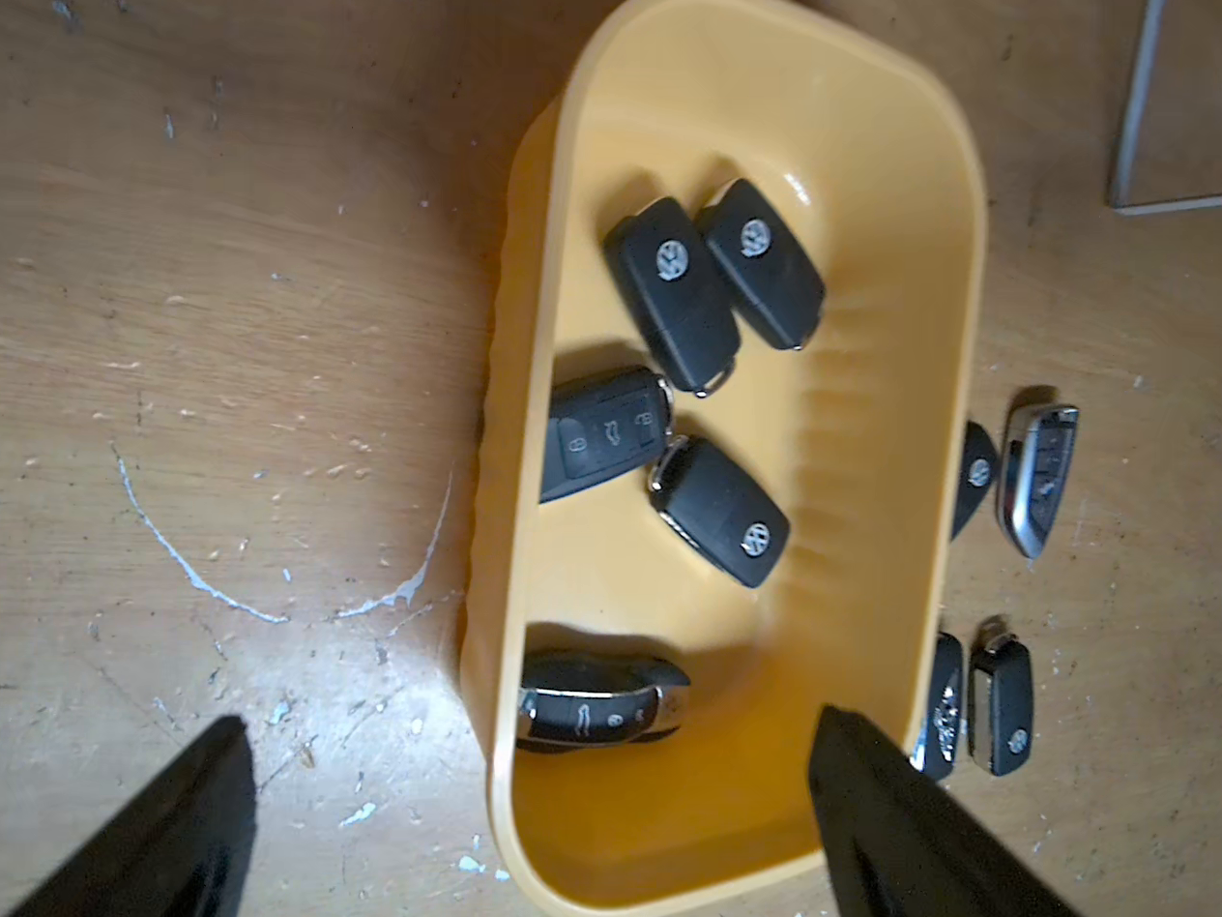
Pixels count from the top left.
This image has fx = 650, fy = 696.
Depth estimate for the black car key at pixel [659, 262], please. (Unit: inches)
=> Roughly 9.1in
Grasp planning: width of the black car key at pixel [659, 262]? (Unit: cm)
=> Roughly 3.6cm
